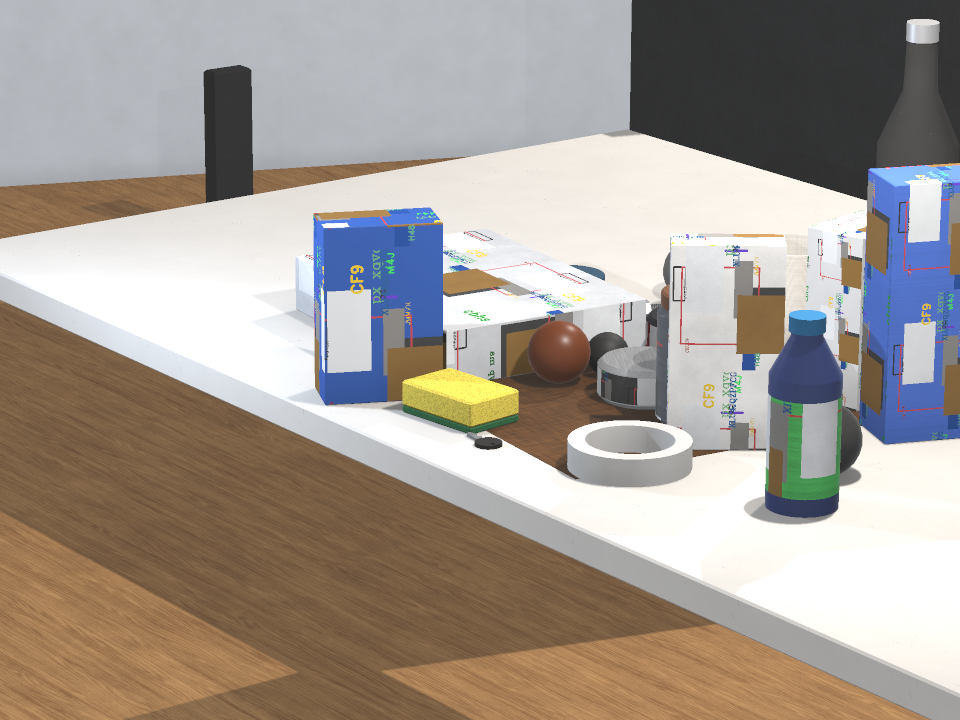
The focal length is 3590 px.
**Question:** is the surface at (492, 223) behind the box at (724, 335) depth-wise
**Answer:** yes

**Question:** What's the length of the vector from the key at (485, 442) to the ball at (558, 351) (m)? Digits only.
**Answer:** 0.17

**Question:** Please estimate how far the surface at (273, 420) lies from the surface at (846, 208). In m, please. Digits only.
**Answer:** 0.88

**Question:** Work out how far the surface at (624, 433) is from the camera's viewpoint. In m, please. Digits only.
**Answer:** 3.05

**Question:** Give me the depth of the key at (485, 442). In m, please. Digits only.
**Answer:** 3.07

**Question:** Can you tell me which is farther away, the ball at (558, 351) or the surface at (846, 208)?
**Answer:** surface at (846, 208)

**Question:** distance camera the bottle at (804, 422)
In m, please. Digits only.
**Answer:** 2.87

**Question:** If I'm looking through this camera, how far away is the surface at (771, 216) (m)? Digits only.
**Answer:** 3.81

